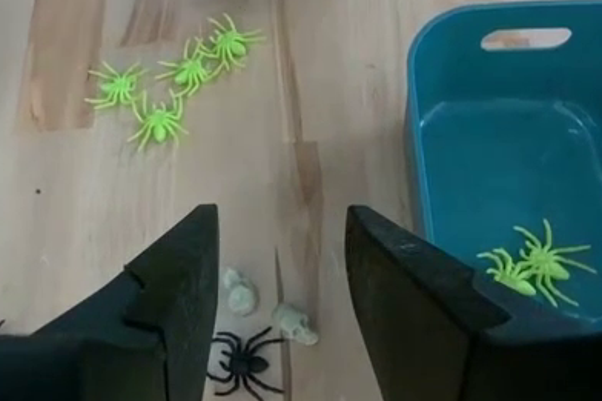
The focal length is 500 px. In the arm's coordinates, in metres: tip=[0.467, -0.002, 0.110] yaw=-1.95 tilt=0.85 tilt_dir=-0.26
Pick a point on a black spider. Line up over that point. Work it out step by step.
Black spider: at (246, 364)
Spot straight below the gripper: (305, 315)
Error right in the image ~ -0.024 m
Error up in the image ~ -0.018 m
Image right, in the arm's axes = (cos(yaw), sin(yaw)) = (cos(-1.95), sin(-1.95)) = (-0.370, -0.929)
Image up, in the arm's axes = (-sin(yaw), cos(yaw)) = (0.929, -0.370)
Move = error right * image right + error up * image up = -0.024 * (-0.370, -0.929) + (-0.018) * (0.929, -0.370) = (-0.008, 0.029) m
New position = tip + move = (0.467, -0.002) + (-0.008, 0.029) = (0.459, 0.027) m
Length of the move = sqrt((-0.008)**2 + 0.029**2) = 0.030 m
Lined up already (within 0.02 m)? 0.030 >= 0.02, so no
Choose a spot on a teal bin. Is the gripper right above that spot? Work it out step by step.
Teal bin: at (547, 135)
Spot straight below the gripper: (305, 315)
Error right in the image ~ 0.110 m
Error up in the image ~ 0.073 m
Image right, in the arm's axes = (cos(yaw), sin(yaw)) = (cos(-1.95), sin(-1.95)) = (-0.370, -0.929)
Image up, in the arm's axes = (-sin(yaw), cos(yaw)) = (0.929, -0.370)
Move = error right * image right + error up * image up = 0.110 * (-0.370, -0.929) + 0.073 * (0.929, -0.370) = (0.027, -0.129) m
New position = tip + move = (0.467, -0.002) + (0.027, -0.129) = (0.494, -0.131) m
Length of the move = sqrt(0.027**2 + (-0.129)**2) = 0.132 m
Lined up (within 0.02 m)? 0.132 >= 0.02, so no
